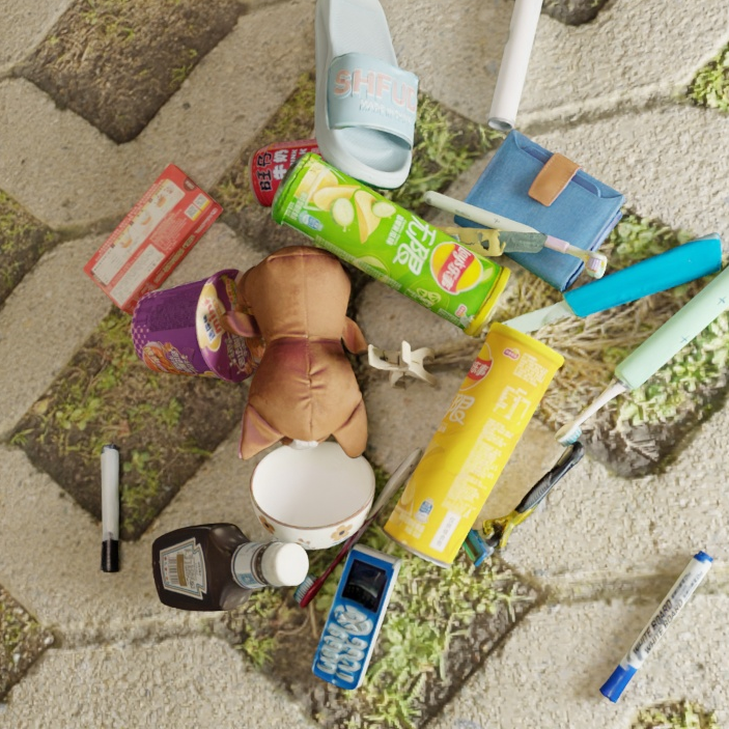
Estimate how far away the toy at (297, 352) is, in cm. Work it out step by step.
Edges: (296, 245), (300, 441)
Real size parallel to the image plane ~ 18.3 cm
Size in the image = sqrt((300 - 296)**2 + (441 - 245)**2) = 196 px
Focal length ~ 950 px
Distance = focal length * real size / size in the image = 950 * 18.3 / 196 = 88.7 cm
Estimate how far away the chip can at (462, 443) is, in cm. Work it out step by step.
Edges: (532, 336), (412, 552)
Real size parallel to the image plane ~ 21.9 cm
Size in the image = sqrt((532 - 412)**2 + (552 - 336)**2) = 247 px
Distance = focal length * real size / size in the image = 950 * 21.9 / 247 = 84.2 cm
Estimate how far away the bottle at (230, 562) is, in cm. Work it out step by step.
Edges: (152, 567), (308, 567)
Real size parallel to the image plane ~ 14.2 cm
Size in the image = 308 - 152 = 156 px
Distance = focal length * real size / size in the image = 950 * 14.2 / 156 = 86.5 cm
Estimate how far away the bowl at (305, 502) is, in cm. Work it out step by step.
Edges: (251, 492), (375, 492)
Real size parallel to the image plane ~ 11.4 cm
Size in the image = 375 - 251 = 124 px
Distance = focal length * real size / size in the image = 950 * 11.4 / 124 = 87.3 cm
